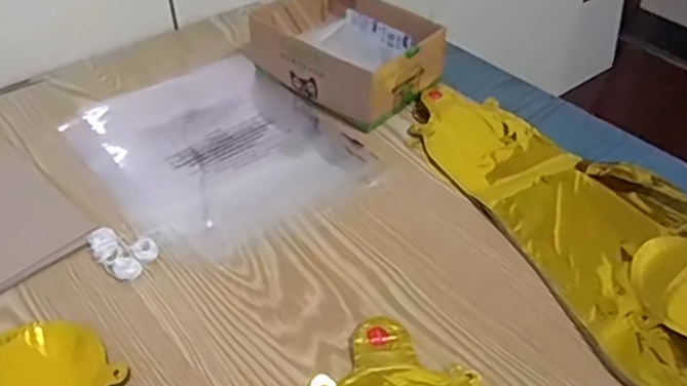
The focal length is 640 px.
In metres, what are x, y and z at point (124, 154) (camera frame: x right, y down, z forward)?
(-0.211, -0.037, 0.613)

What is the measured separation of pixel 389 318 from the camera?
47.6 cm

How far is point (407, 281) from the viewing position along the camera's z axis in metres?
0.508

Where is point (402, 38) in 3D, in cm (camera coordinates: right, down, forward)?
(6.6, -17.4, 71.5)

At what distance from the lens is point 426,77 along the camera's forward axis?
693mm

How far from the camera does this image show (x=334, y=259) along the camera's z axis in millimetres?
525

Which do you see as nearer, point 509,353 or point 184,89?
point 509,353

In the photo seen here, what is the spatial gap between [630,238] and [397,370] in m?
0.235

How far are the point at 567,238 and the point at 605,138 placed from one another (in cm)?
22.5

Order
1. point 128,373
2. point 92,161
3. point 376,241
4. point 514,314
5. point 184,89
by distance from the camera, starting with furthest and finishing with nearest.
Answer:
point 184,89, point 92,161, point 376,241, point 514,314, point 128,373

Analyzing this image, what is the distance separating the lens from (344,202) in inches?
22.68

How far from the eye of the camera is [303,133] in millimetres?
648

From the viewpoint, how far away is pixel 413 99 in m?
0.680

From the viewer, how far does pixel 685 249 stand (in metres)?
0.519

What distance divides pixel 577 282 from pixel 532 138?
18.9 centimetres

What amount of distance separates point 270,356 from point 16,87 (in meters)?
0.467

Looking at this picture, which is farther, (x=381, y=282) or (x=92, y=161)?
(x=92, y=161)

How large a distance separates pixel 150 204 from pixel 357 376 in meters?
0.252

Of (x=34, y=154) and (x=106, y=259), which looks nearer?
(x=106, y=259)

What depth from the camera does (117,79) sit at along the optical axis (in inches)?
28.05

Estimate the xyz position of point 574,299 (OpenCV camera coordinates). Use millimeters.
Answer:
(178, 82, 490)

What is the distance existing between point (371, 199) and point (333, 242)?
64mm

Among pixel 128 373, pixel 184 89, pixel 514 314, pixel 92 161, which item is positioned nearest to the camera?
pixel 128 373
